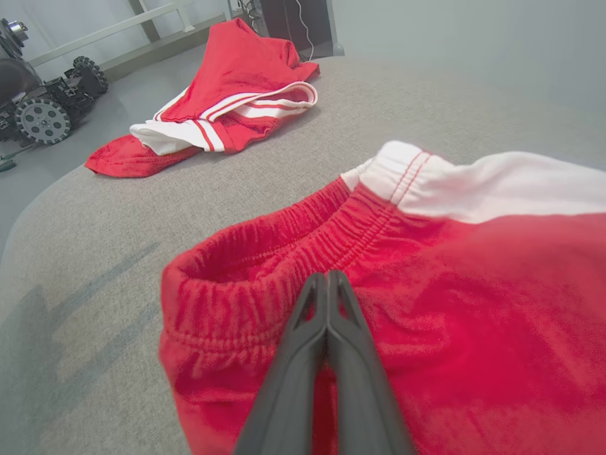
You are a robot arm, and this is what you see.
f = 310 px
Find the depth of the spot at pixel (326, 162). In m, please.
0.235 metres.

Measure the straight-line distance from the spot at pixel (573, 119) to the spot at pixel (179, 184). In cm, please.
31.1 centimetres.

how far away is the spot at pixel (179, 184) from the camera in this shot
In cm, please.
26.7 centimetres.

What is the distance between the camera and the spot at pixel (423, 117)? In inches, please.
10.2 inches.

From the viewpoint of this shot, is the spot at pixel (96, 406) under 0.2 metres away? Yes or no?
Yes.

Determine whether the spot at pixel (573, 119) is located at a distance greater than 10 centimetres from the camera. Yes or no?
Yes.

